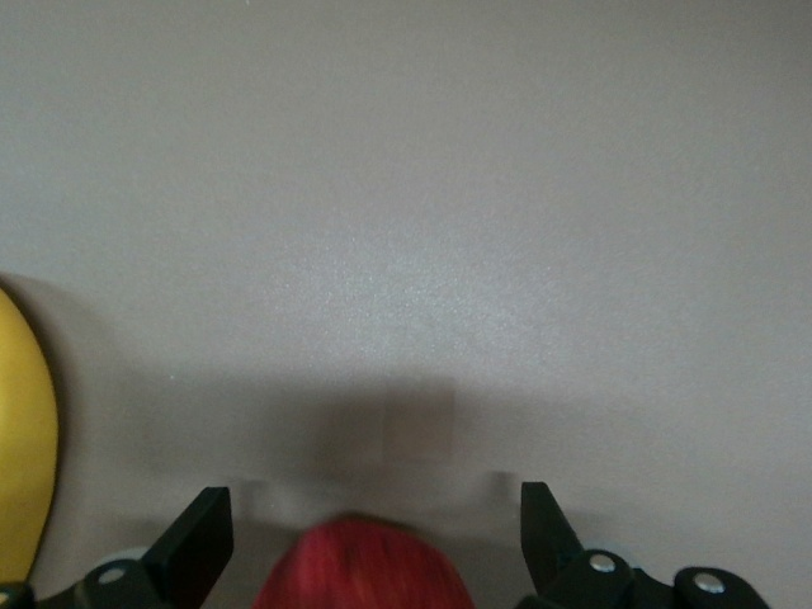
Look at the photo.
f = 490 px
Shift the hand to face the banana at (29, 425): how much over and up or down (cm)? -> left by 10.4; up by 2.9
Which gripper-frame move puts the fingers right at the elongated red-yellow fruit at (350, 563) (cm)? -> left by 0.5; down by 0.3; back by 3.4
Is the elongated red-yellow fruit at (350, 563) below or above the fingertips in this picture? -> below
